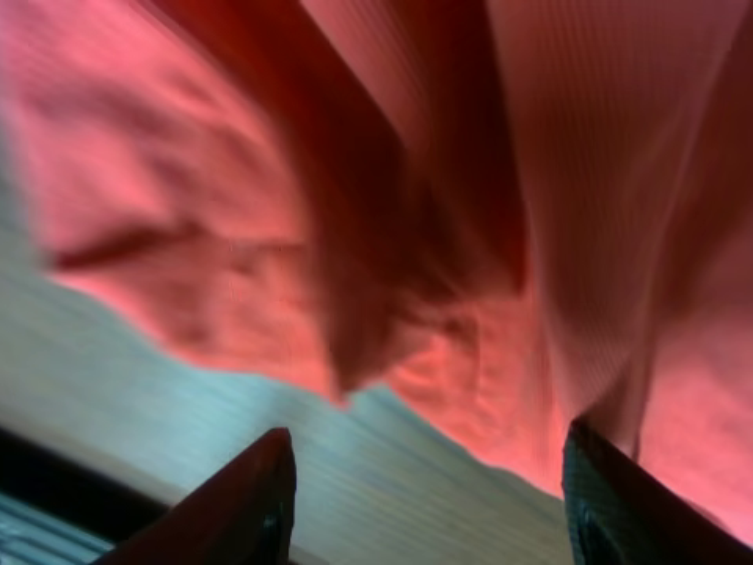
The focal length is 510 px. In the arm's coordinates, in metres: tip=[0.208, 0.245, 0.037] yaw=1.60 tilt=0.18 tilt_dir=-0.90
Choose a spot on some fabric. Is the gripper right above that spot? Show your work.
Fabric: pixel (535, 211)
Where the gripper would land: (449, 329)
Offset right in the picture: about 0.018 m
Offset up in the picture: about 0.034 m
Picture right, in the arm's axes = (cos(yaw), sin(yaw)) = (cos(1.60), sin(1.60)) = (-0.029, 1.000)
Picture up, in the arm's axes = (-sin(yaw), cos(yaw)) = (-1.000, -0.029)
Move = offset right * picture right + offset up * picture up = 0.018 * (-0.029, 1.000) + 0.034 * (-1.000, -0.029) = (-0.035, 0.017) m
New position = tip + move = (0.208, 0.245) + (-0.035, 0.017) = (0.173, 0.262) m
Length of the move = sqrt((-0.035)^2 + 0.017^2) = 0.039 m
Lined up (within 0.02 m)? 0.039 >= 0.02, so no
